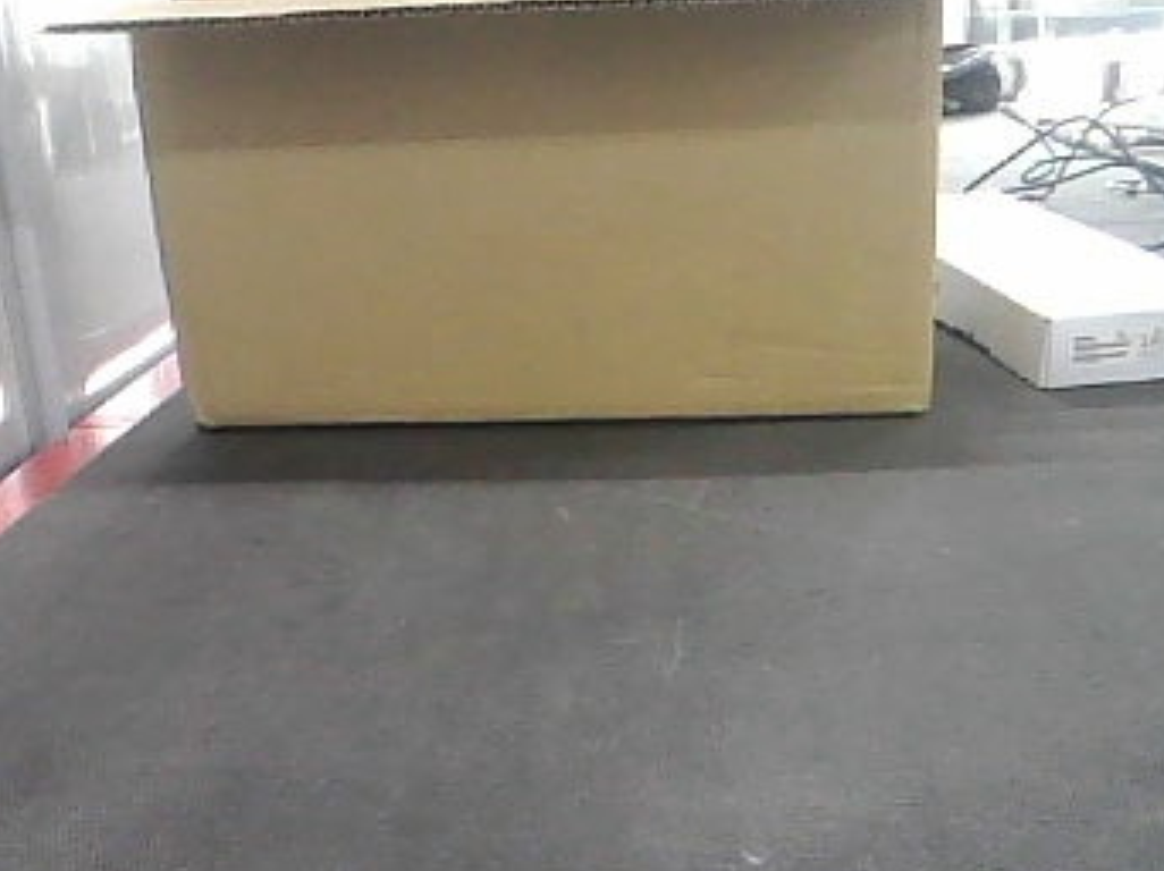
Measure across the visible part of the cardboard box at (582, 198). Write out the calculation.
Physical span ≈ 45.6 cm
Endpoints: (158, 207), (934, 191)
Span in the image = √((934 - 158)² + (207 - 191)²) = 776 px
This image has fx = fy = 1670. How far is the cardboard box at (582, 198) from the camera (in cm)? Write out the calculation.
Distance from the camera = focal length · physical span / span in the image = 1670 · 45.6 / 776 = 98.1 cm
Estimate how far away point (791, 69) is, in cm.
94.2
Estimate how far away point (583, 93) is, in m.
0.956
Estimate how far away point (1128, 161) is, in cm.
212.9
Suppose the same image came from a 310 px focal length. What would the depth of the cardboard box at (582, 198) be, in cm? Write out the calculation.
Distance from the camera = focal length · physical span / span in the image = 310 · 45.6 / 776 = 18.2 cm
